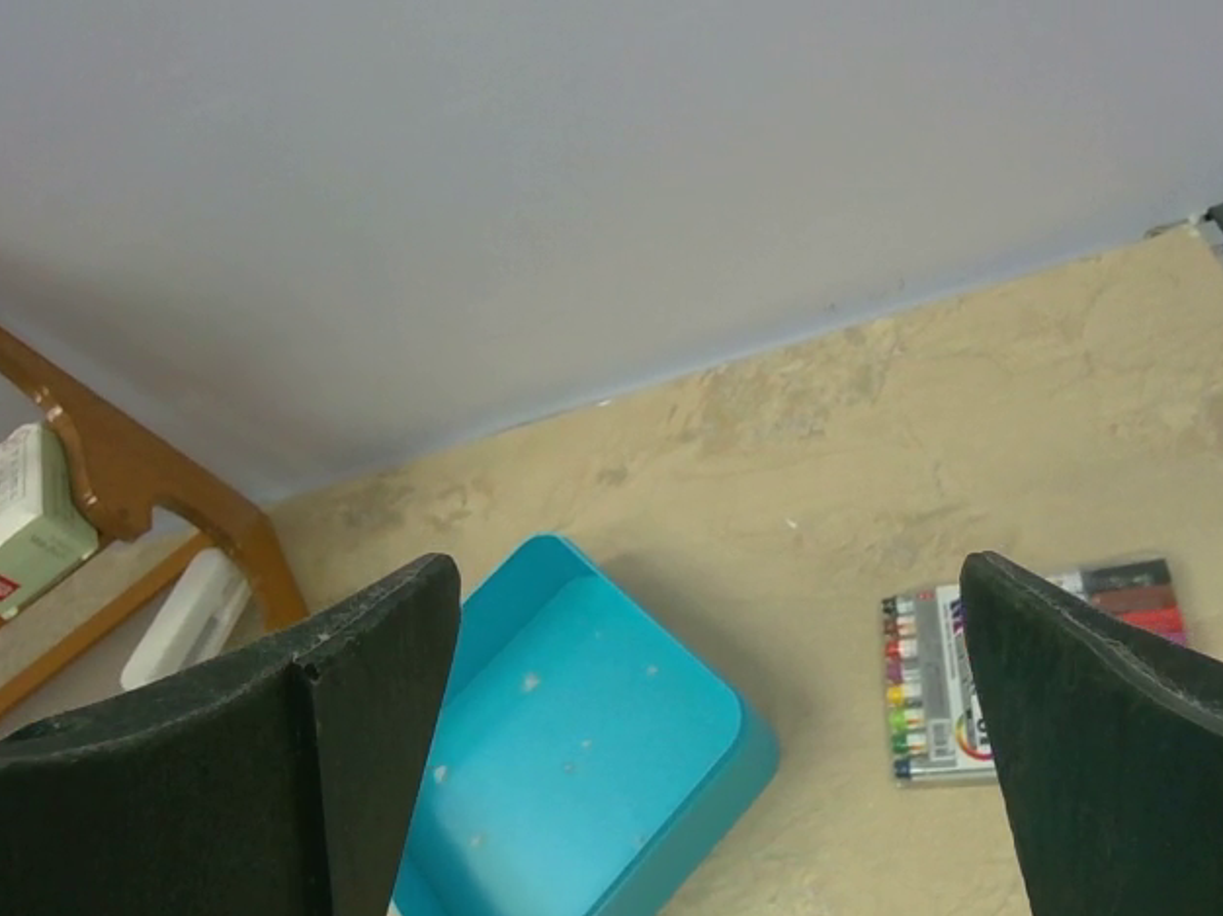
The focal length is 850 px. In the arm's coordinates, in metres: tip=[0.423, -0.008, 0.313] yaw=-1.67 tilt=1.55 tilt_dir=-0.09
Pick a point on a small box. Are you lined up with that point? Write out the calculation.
Small box: at (20, 532)
Going straight down, the gripper lands at: (942, 904)
Error right in the image ≈ -0.398 m
Error up in the image ≈ 0.154 m
Image right, in the arm's axes = (cos(yaw), sin(yaw)) = (cos(-1.67), sin(-1.67)) = (-0.099, -0.995)
Image up, in the arm's axes = (-sin(yaw), cos(yaw)) = (0.995, -0.099)
Move = error right × image right + error up × image up = -0.398 × (-0.099, -0.995) + 0.154 × (0.995, -0.099) = (0.193, 0.381) m
Goal = tip + move = (0.423, -0.008) + (0.193, 0.381) = (0.616, 0.373) m
Distance to move = √(0.193² + 0.381²) = 0.427 m
Lined up (within 0.02 m)? 0.427 ≥ 0.02, so no
